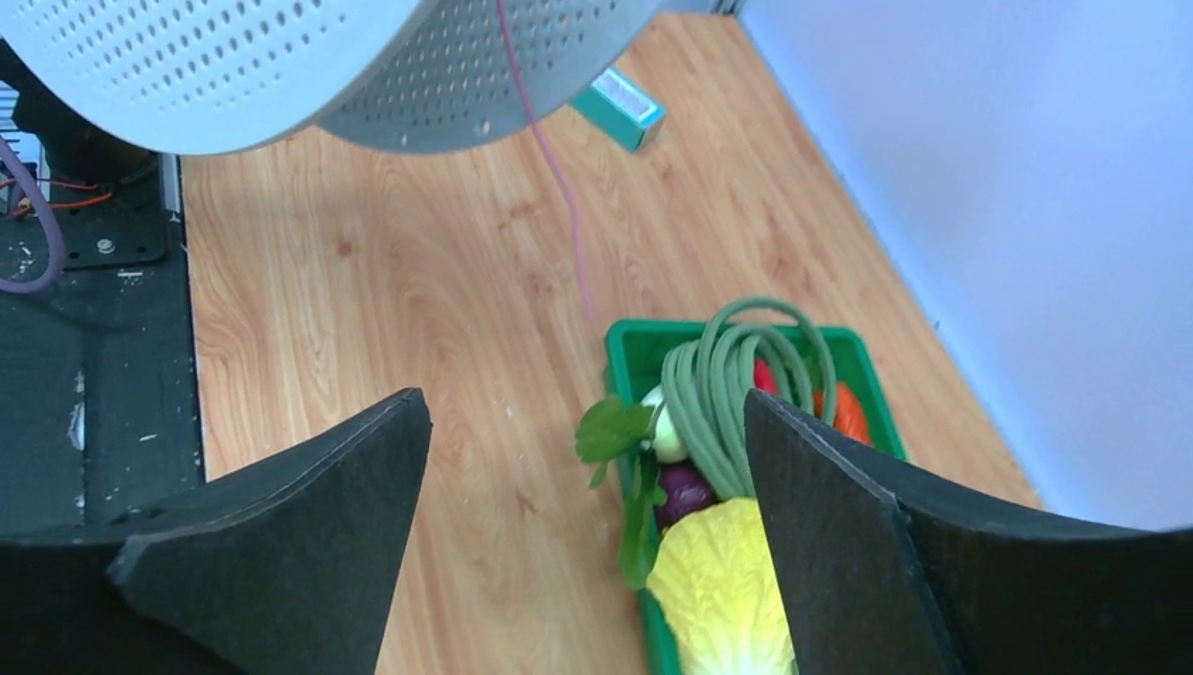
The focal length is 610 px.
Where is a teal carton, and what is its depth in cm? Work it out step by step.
Position in the image: (615, 104)
Edge pixels: (603, 130), (637, 87)
Span in the image = sqrt((637 - 603)^2 + (130 - 87)^2) = 55 px
Actual span ≈ 5.9 cm
Depth = focal length * actual span / span in the image = 610 * 5.9 / 55 = 65.4 cm
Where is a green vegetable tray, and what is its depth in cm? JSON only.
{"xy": [639, 338], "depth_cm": 48.8}
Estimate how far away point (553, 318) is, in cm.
53.8
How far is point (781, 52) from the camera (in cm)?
84.5
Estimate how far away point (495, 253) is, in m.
0.555
